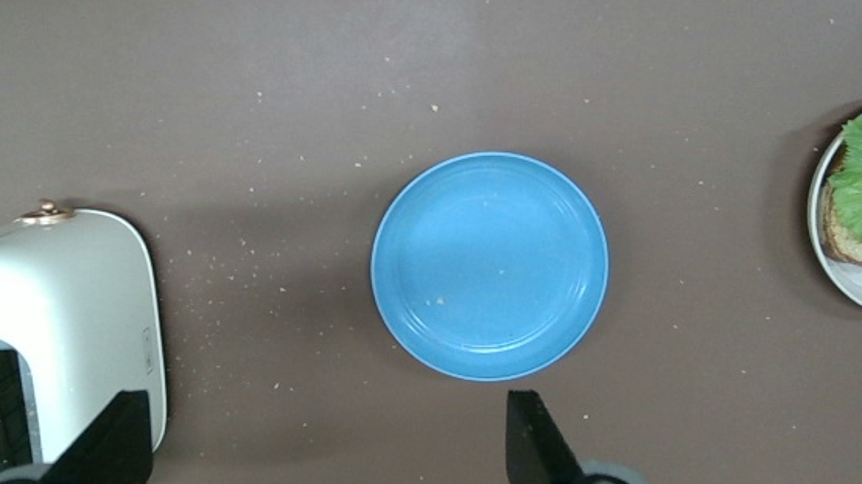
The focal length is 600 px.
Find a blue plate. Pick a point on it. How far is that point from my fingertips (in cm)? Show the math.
Where the fingertips would meet: at (331, 402), depth ≈ 16.4 cm
Blue plate: at (490, 257), depth ≈ 52.3 cm
Forward = object depth - fingertip depth = 52.3 - 16.4 = 35.9 cm
Right of the fingertips ≈ 11.5 cm
Down from the fingertips ≈ 1.0 cm
Straight-line distance = sqrt(forward^2 + right^2 + down^2) = sqrt(35.9^2 + 11.5^2 + 1.0^2) = 37.7 cm
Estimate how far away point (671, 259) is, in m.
0.53
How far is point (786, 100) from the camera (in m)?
0.52
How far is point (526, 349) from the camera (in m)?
0.53
